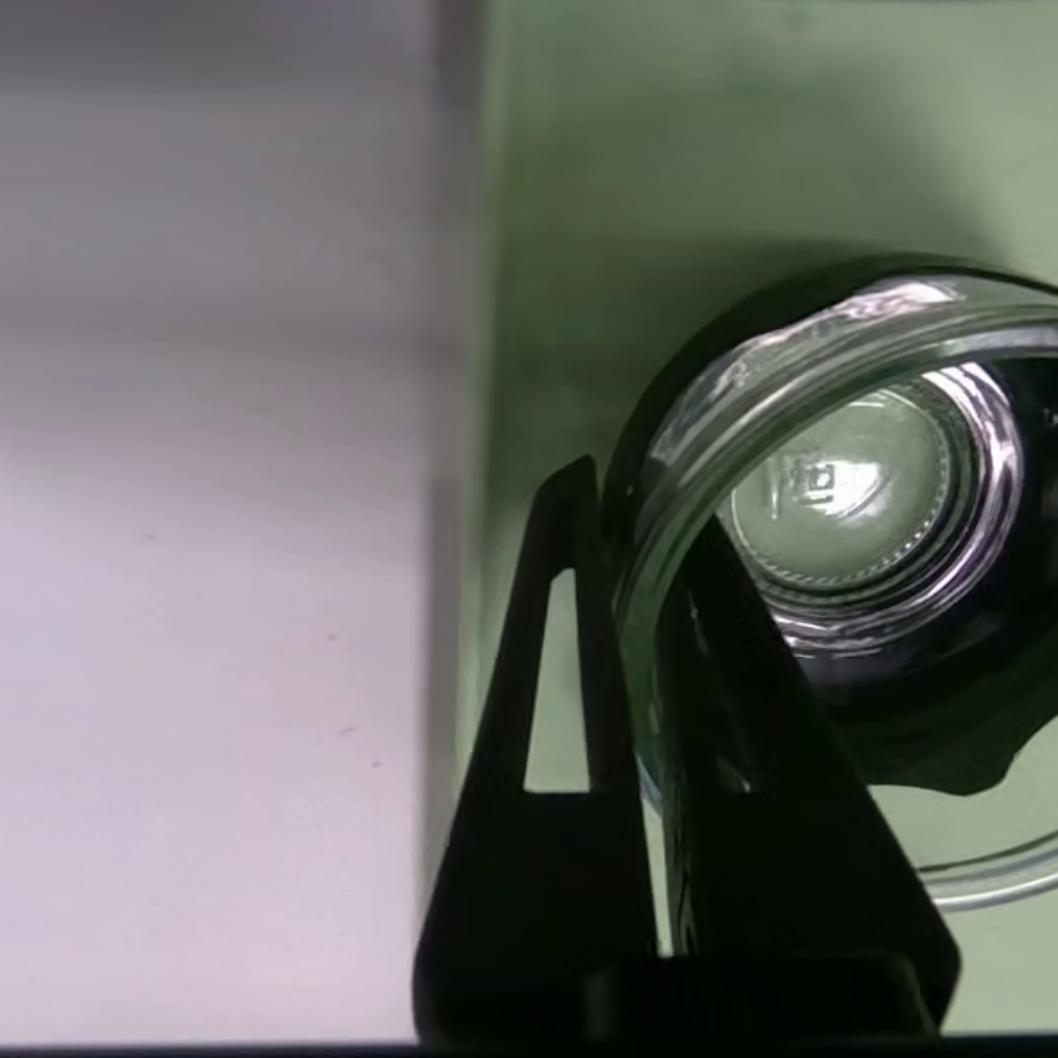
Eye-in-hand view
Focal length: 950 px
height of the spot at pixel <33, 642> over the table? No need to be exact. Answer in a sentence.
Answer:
The spot at pixel <33, 642> is 0 cm above the table.
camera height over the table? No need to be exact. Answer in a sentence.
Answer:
The lens's height over the table is 14 cm.
